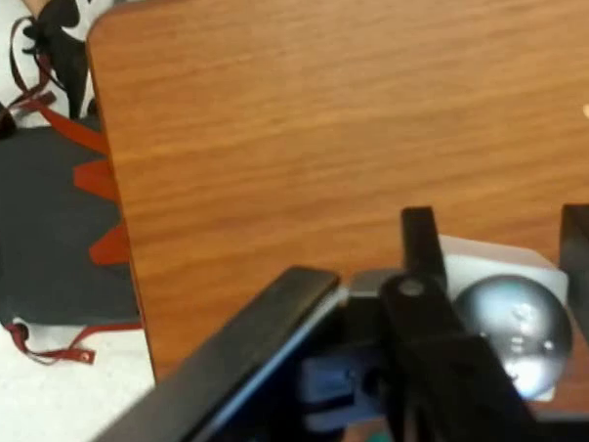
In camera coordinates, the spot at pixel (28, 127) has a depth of 112.0 centimeters.
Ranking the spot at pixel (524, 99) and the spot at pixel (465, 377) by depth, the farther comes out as the spot at pixel (524, 99).
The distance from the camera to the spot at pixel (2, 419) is 123.8 centimeters.
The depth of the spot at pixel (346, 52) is 27.3 centimeters.
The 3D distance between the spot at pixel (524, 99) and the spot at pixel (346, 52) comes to 7.0 centimeters.
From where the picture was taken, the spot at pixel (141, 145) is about 30.0 centimeters away.
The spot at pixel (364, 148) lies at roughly 27.7 centimeters from the camera.
